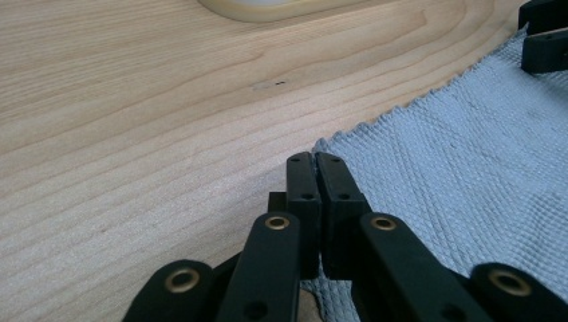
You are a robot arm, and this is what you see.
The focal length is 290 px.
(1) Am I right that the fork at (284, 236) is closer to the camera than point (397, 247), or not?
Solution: This photo doesn't show any fork.
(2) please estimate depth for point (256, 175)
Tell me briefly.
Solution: 11.5 centimeters, roughly.
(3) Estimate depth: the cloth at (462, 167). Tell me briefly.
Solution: Roughly 13.7 centimeters from the viewpoint.
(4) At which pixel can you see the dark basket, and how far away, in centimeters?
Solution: The camera can't see the dark basket from here.
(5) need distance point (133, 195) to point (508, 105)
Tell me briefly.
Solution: About 20.1 centimeters.
